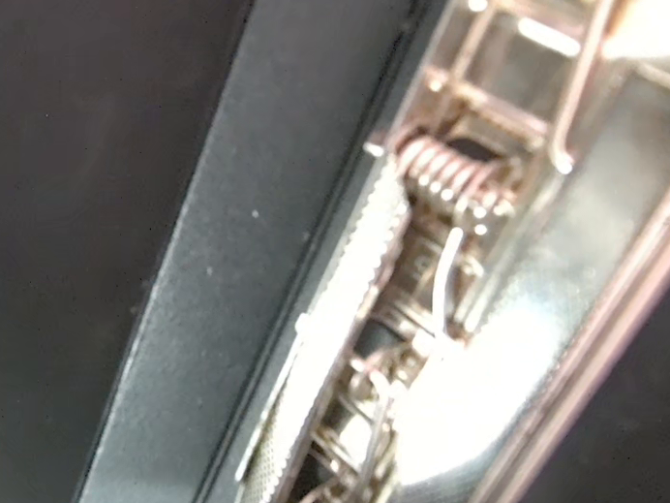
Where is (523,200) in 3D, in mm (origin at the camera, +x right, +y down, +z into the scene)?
(22, -6, 81)

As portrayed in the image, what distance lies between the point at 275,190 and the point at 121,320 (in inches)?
1.17

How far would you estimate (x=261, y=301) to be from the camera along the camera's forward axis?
0.329 feet

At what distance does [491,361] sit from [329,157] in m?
0.03

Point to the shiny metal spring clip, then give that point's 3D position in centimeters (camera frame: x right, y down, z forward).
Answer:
(582, 210), at (2.7, -0.4, 7.7)

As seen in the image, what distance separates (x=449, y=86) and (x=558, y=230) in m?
0.02

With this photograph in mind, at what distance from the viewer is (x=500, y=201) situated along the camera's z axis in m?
0.08

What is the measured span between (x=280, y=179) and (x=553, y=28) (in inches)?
1.56

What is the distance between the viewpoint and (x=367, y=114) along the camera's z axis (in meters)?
0.09

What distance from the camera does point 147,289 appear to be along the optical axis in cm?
9.6

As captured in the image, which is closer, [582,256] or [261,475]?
[582,256]

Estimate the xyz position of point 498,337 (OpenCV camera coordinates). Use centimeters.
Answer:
(1.9, 1.0, 8.3)

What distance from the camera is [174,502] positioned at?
0.11 m

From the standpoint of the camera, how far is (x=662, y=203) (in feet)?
0.24

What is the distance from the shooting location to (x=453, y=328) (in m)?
0.09

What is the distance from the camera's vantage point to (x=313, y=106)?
0.302ft

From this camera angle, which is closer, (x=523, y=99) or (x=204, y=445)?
(x=523, y=99)
